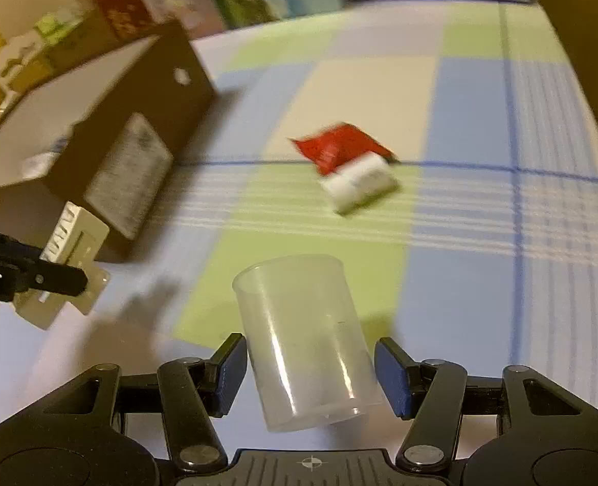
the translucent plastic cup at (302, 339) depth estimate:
13.7 centimeters
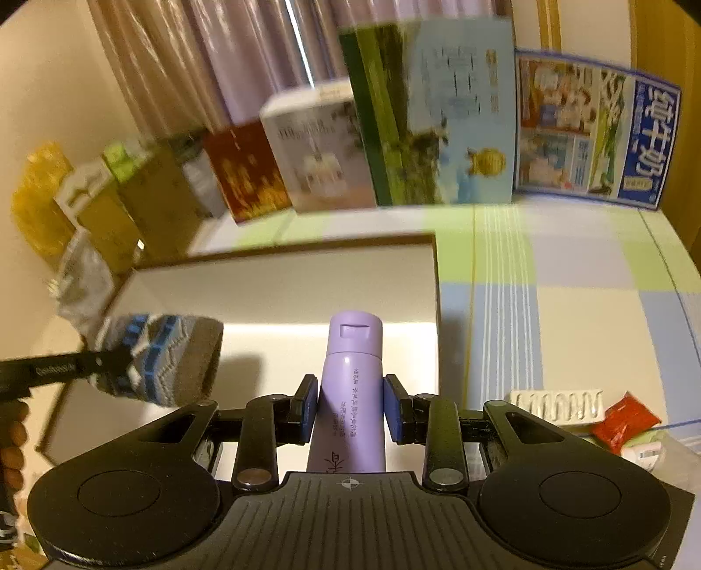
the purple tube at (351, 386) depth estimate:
12.3 centimeters
